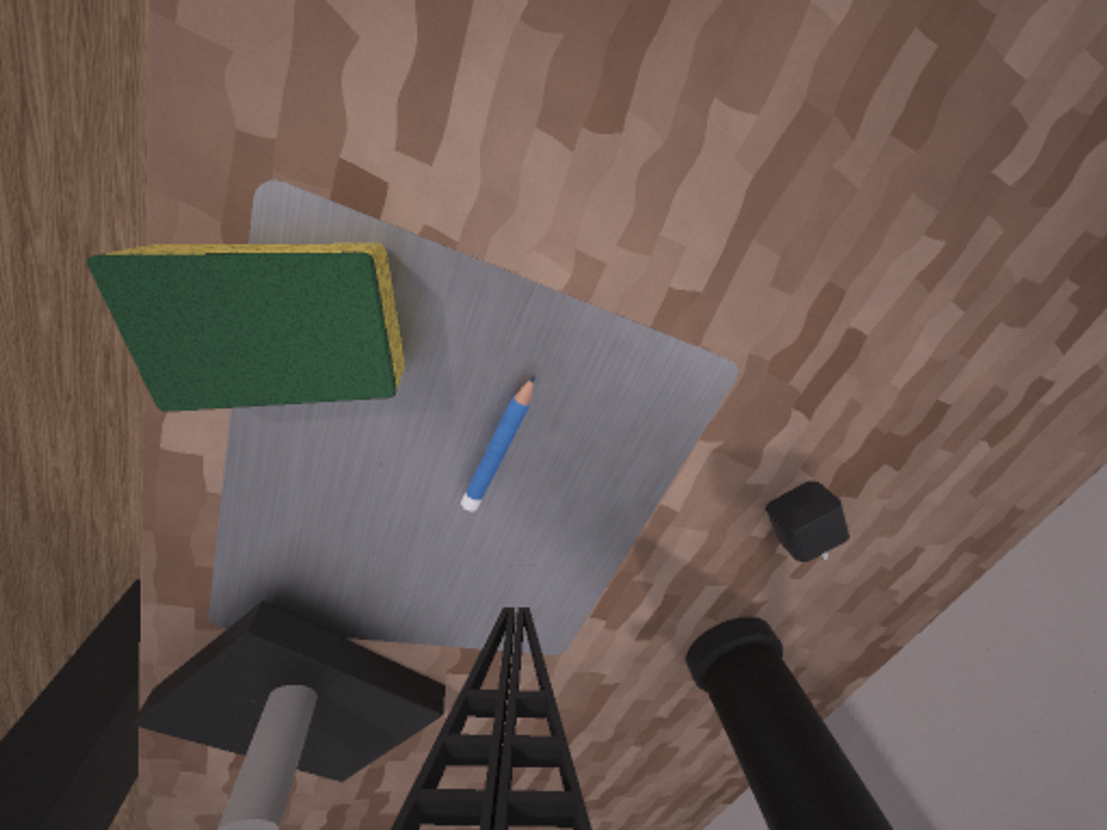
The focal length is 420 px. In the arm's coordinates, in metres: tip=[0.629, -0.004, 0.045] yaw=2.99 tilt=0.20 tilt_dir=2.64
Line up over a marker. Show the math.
Marker: pixel (498, 446)
Going straight down, the gripper lands at: (492, 411)
Gap right in the image ≈ 0.002 m
Gap up in the image ≈ -0.018 m
Image right, in the arm's axes = (cos(yaw), sin(yaw)) = (cos(2.99), sin(2.99)) = (-0.989, 0.151)
Image up, in the arm's axes = (-sin(yaw), cos(yaw)) = (-0.151, -0.989)
Move = gap right × image right + gap up × image up = 0.002 × (-0.989, 0.151) + (-0.018) × (-0.151, -0.989) = (0.001, 0.018) m
New position = tip + move = (0.629, -0.004) + (0.001, 0.018) = (0.630, 0.014) m
Length of the move = √(0.001² + 0.018²) = 0.018 m
Lined up before the move (within 0.02 m)? 0.018 < 0.02, so yes
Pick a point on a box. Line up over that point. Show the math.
Box: pixel (305, 656)
Going straight down, the gripper lands at: (492, 411)
Gap right in the image ≈ -0.131 m
Gap up in the image ≈ -0.162 m
Image right, in the arm's axes = (cos(yaw), sin(yaw)) = (cos(2.99), sin(2.99)) = (-0.989, 0.151)
Image up, in the arm's axes = (-sin(yaw), cos(yaw)) = (-0.151, -0.989)
Move = gap right × image right + gap up × image up = -0.131 × (-0.989, 0.151) + (-0.162) × (-0.151, -0.989) = (0.154, 0.140) m
New position = tip + move = (0.629, -0.004) + (0.154, 0.140) = (0.783, 0.136) m
Length of the move = √(0.154² + 0.140²) = 0.208 m
Lined up before the move (within 0.02 m)? 0.208 ≥ 0.02, so no
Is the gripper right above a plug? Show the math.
Plug: pixel (809, 521)
Going straight down, the gripper lands at: (492, 411)
Gap right in the image ≈ 0.216 m
Gap up in the image ≈ -0.088 m
Image right, in the arm's axes = (cos(yaw), sin(yaw)) = (cos(2.99), sin(2.99)) = (-0.989, 0.151)
Image up, in the arm's axes = (-sin(yaw), cos(yaw)) = (-0.151, -0.989)
Move = gap right × image right + gap up × image up = 0.216 × (-0.989, 0.151) + (-0.088) × (-0.151, -0.989) = (-0.200, 0.120) m
New position = tip + move = (0.629, -0.004) + (-0.200, 0.120) = (0.429, 0.116) m
Length of the move = √((-0.200)² + 0.120²) = 0.233 m
Lined up (within 0.02 m)? 0.233 ≥ 0.02, so no
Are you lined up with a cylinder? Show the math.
Cylinder: pixel (271, 761)
Going straight down, the gripper lands at: (492, 411)
Gap right in the image ≈ -0.143 m
Gap up in the image ≈ -0.189 m
Image right, in the arm's axes = (cos(yaw), sin(yaw)) = (cos(2.99), sin(2.99)) = (-0.989, 0.151)
Image up, in the arm's axes = (-sin(yaw), cos(yaw)) = (-0.151, -0.989)
Move = gap right × image right + gap up × image up = -0.143 × (-0.989, 0.151) + (-0.189) × (-0.151, -0.989) = (0.170, 0.165) m
New position = tip + move = (0.629, -0.004) + (0.170, 0.165) = (0.799, 0.161) m
Length of the move = √(0.170² + 0.165²) = 0.237 m
Lined up (within 0.02 m)? 0.237 ≥ 0.02, so no
